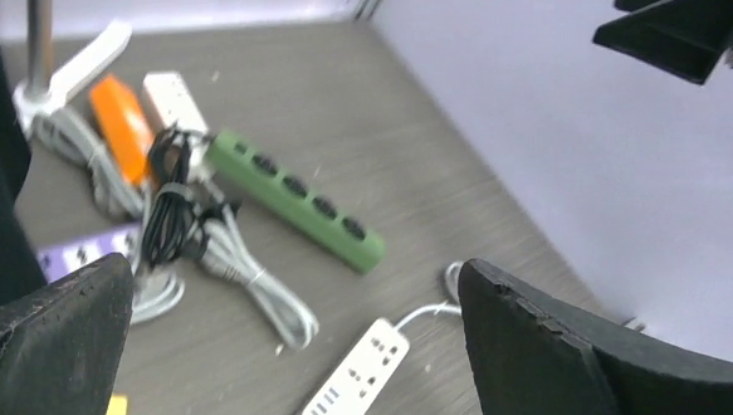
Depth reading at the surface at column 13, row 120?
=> 0.447 meters
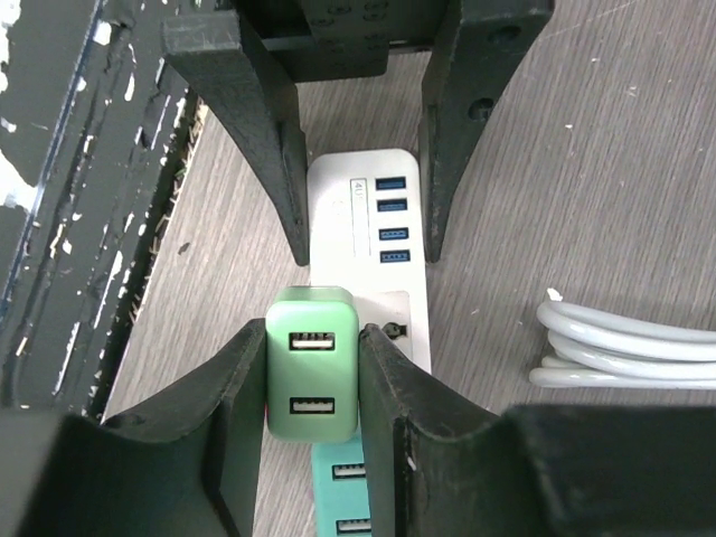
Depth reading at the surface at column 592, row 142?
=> 0.239 meters
